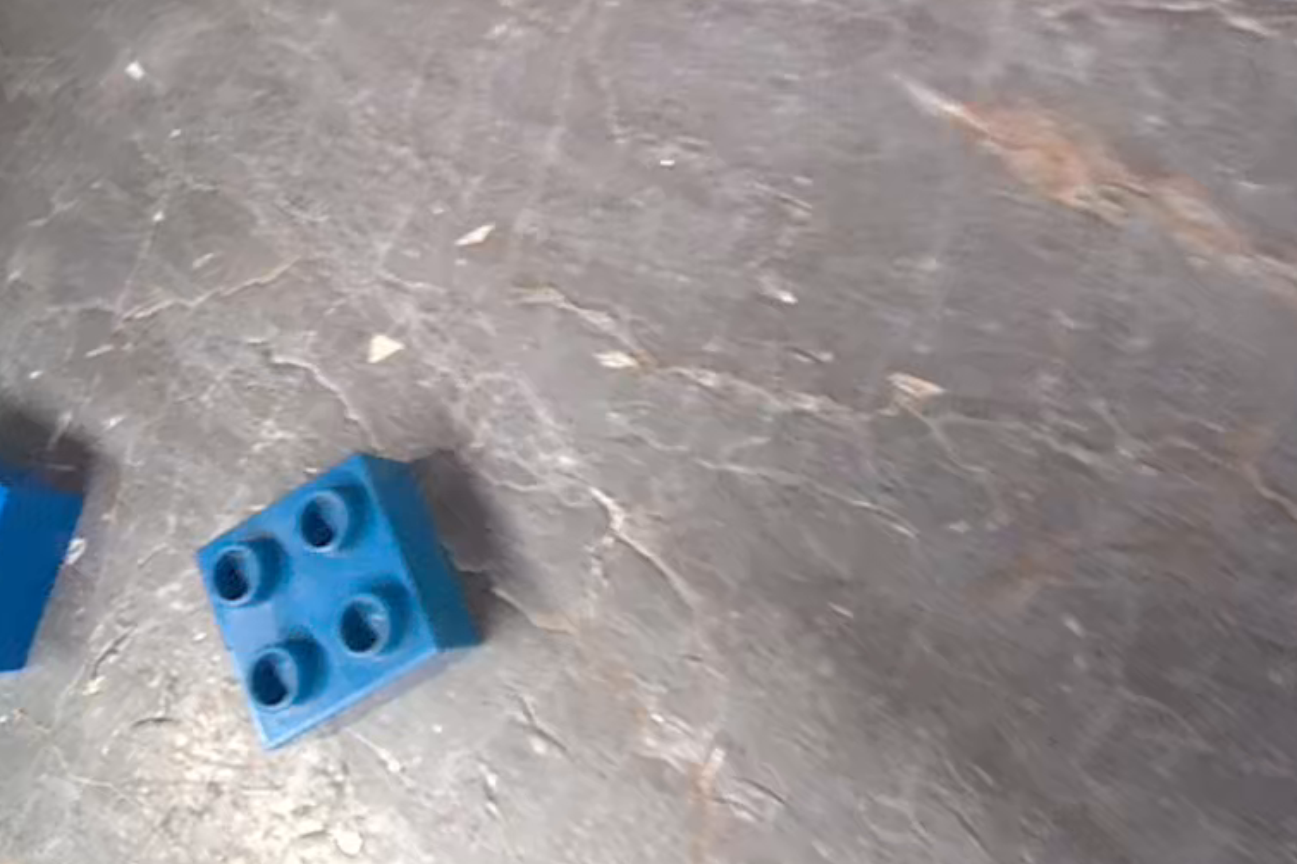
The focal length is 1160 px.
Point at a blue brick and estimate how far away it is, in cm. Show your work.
Location: (329, 580)
Edge pixels: (227, 646), (437, 540)
Span in the image = √((437 − 227)² + (646 − 540)²) = 235 px
Real span ≈ 3.6 cm
Distance from the camera = focal length × real span / span in the image = 1160 × 3.6 / 235 = 17.8 cm
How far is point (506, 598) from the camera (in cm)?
18.9
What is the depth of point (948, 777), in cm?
16.7
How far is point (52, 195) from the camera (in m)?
0.227
